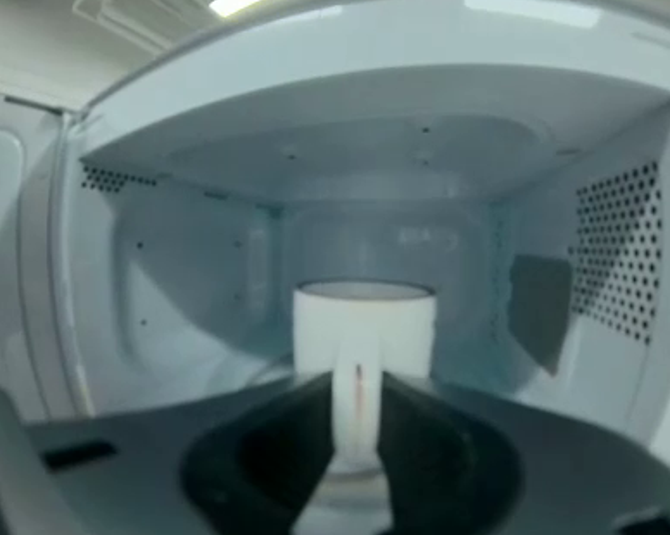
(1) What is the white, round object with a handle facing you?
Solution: A mug
(2) Between pixel 133,107 and pixel 266,340, what's closest to the camera?
Solution: Pixel 133,107.
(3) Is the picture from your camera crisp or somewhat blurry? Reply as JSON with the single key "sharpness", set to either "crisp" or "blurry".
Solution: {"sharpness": "blurry"}
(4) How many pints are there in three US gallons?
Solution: 24 pints
(5) Please report the distance between the lens and pixel 180,371. Round it.
Solution: Approx. 21 cm.
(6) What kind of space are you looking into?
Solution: The inside of a microwave
(7) Please tell me the depth of the open microwave at 183,244 as seen from the camera. Round it.
Solution: Approx. 23 cm.
(8) Is the white cup at 363,321 less than 6 cm out from the lens?
Solution: No.
